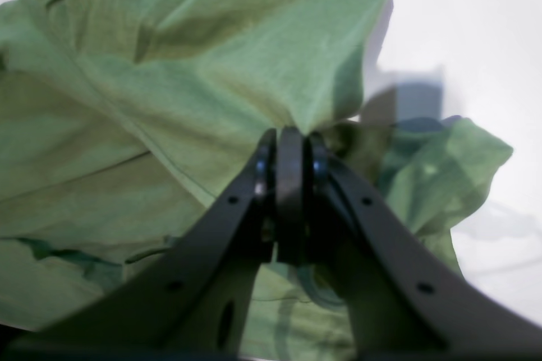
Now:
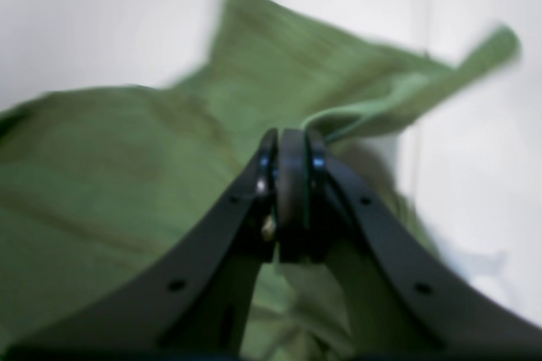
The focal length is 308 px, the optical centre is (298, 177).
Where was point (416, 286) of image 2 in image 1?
on the gripper
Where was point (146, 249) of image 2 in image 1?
[5, 49]
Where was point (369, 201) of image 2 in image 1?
on the gripper
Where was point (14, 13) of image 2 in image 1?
out of view
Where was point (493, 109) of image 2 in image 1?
out of view
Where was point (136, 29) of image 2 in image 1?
out of view
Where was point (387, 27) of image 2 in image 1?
out of view
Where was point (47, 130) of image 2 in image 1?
out of view
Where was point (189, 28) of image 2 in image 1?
out of view
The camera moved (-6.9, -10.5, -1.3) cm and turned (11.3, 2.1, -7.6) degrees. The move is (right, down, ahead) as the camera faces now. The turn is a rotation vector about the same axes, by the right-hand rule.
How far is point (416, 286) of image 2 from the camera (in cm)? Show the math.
Match in image 1: it moves with the camera, so can't triangulate
Depth by eye: about 5.7 cm
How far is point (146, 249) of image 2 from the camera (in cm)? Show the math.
Match in image 1: (5, 49)
Lens distortion: too large to triangulate
Depth by eye: about 19.2 cm
